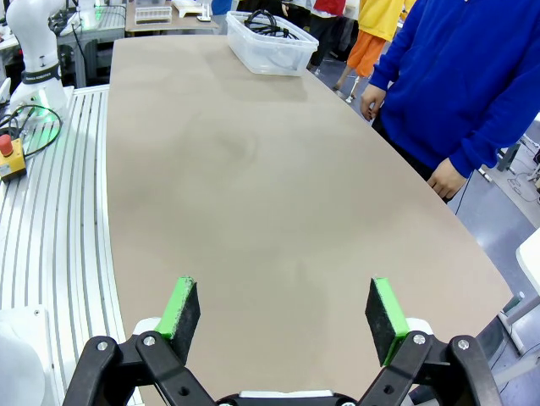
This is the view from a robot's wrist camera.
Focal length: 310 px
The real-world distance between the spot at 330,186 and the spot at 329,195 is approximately 3 cm.
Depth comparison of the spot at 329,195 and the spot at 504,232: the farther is the spot at 504,232.
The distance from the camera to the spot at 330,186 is 52 cm.
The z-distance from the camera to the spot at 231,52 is 91 cm.
